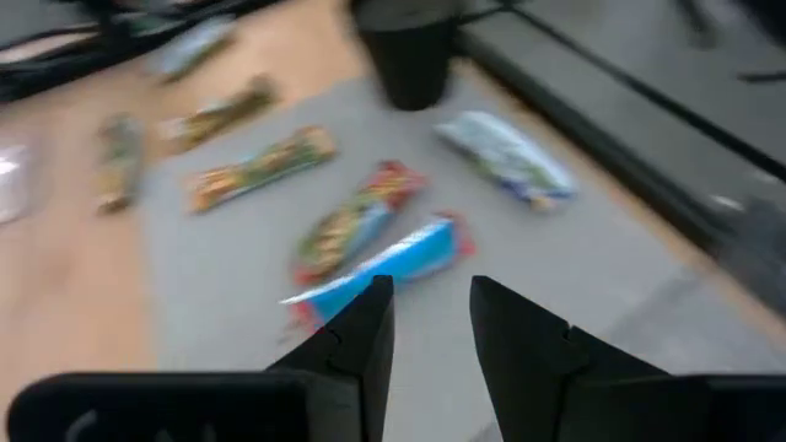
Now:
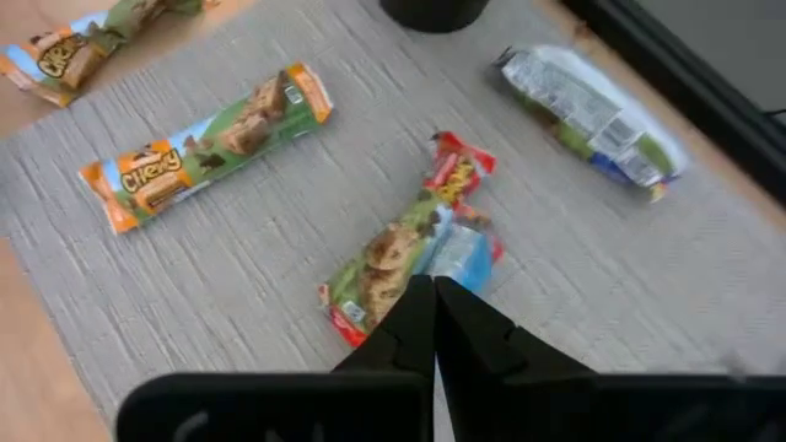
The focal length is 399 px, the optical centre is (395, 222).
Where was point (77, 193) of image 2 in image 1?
[183, 190]
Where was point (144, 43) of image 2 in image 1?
[241, 117]
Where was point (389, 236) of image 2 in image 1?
[335, 215]
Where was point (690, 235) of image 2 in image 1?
[580, 241]
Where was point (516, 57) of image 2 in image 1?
[453, 118]
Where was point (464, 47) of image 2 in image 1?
[430, 118]
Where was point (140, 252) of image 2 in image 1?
[203, 221]
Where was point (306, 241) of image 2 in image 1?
[296, 223]
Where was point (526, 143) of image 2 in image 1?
[459, 174]
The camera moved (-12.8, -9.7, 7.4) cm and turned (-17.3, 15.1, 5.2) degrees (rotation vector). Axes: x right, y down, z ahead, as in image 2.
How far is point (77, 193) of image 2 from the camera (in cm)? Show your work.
Same point in image 1: (183, 190)
Lens distortion: small
Without the rotation = (183, 190) rotated by (17.3, -15.1, -5.2) degrees = (-13, 71)
Disparity in y = 71 - 193 = -122 px
Pixels from centre = 71 - 222 = -151 px
Depth = (focal length * move down - pixels from centre * move ahead) / disparity = (399 * (-9.7) - (-151) * 7.4) / (-122) = (-3870.3 - (-1117.4)) / (-122) = -2752.9 / (-122) = 22.6 cm
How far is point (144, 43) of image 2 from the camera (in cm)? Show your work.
Same point in image 1: (241, 117)
Lens distortion: small
Without the rotation = (241, 117) rotated by (17.3, -15.1, -5.2) degrees = (46, -36)
Disparity in x = 46 - 144 = -98 px
Pixels from centre = 46 - 395 = -349 px
Depth = (focal length * move right - pixels from centre * move ahead) / disparity = (399 * (-12.8) - (-349) * 7.4) / (-98) = (-5107.2 - (-2582.6)) / (-98) = -2524.6 / (-98) = 25.8 cm
